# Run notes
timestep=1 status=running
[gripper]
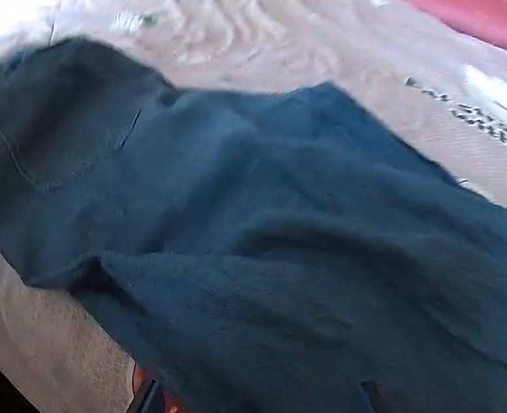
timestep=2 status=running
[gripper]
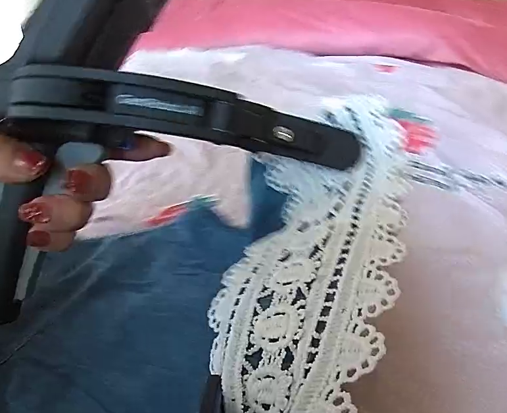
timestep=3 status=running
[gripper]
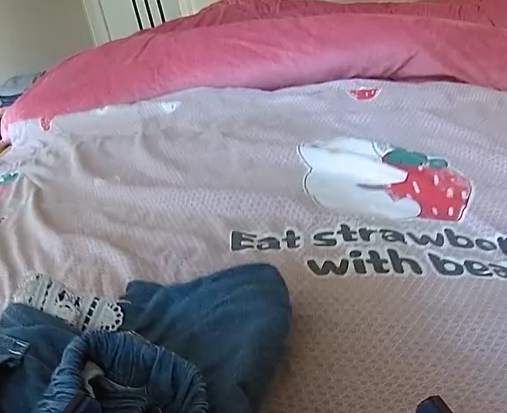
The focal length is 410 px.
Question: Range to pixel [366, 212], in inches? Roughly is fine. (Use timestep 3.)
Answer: 12 inches

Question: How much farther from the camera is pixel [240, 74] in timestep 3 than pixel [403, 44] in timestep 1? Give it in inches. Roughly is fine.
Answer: 5 inches

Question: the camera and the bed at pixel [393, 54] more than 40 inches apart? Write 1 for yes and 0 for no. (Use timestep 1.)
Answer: 0

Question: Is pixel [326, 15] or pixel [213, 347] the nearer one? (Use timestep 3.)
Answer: pixel [213, 347]

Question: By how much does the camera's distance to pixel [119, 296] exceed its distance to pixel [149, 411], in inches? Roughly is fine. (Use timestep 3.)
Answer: 4 inches

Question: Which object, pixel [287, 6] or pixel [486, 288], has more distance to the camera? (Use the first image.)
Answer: pixel [287, 6]

